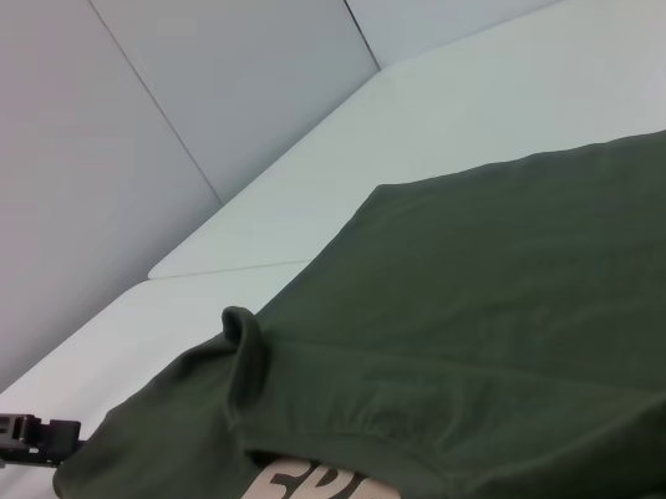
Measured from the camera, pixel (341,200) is 830 millimeters away.
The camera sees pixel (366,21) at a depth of 1277 millimeters.
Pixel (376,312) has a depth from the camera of 543 millimeters.
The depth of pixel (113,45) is 1019 millimeters.
